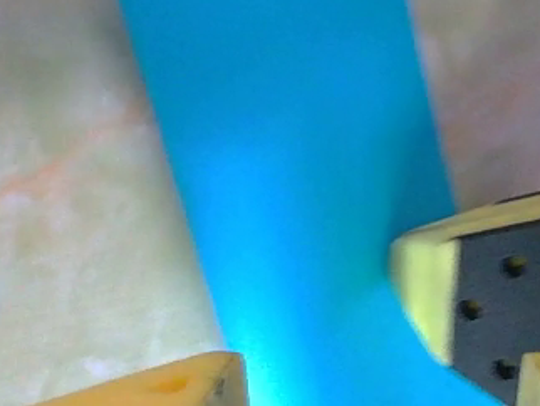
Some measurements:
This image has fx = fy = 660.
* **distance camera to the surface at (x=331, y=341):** 20.5 cm
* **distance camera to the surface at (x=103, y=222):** 17.9 cm
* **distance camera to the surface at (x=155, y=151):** 18.1 cm
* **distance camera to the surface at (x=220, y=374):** 8.6 cm
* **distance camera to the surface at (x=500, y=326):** 16.7 cm
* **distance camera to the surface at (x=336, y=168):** 19.8 cm
